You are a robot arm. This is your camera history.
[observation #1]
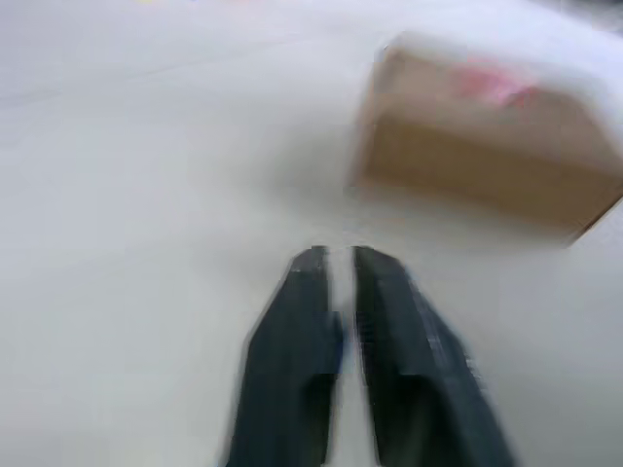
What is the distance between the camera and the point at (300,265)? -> 0.082 m
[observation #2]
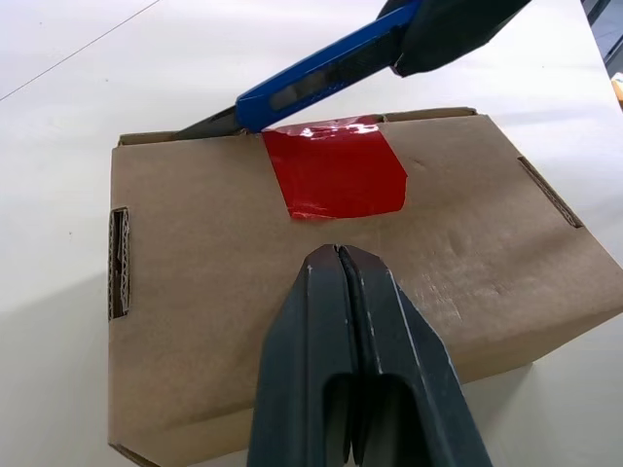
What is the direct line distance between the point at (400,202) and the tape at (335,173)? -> 0.023 m
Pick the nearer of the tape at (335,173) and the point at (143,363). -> The point at (143,363)
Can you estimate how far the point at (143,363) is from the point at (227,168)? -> 0.065 m
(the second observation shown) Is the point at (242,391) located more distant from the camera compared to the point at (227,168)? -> Nope
